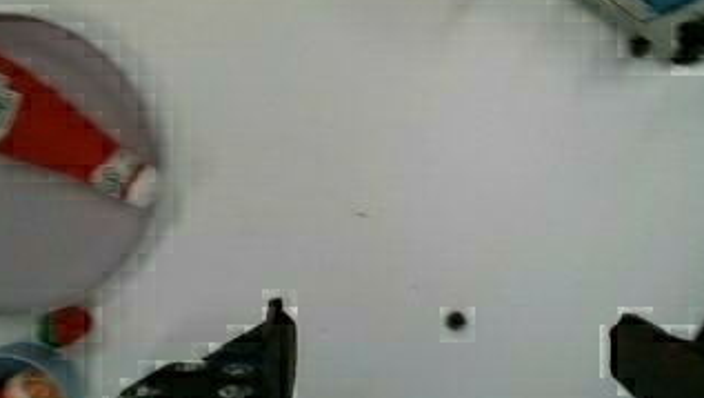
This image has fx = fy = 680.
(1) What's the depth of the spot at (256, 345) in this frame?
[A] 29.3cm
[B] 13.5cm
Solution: B
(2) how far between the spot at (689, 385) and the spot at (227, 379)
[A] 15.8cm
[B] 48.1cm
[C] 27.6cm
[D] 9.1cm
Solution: D
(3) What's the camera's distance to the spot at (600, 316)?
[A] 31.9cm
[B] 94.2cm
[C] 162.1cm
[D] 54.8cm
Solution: D
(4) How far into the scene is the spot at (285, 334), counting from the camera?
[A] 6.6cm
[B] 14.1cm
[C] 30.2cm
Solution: B
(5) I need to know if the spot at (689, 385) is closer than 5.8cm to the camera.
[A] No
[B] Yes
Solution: A
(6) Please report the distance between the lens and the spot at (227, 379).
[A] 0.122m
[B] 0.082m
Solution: A
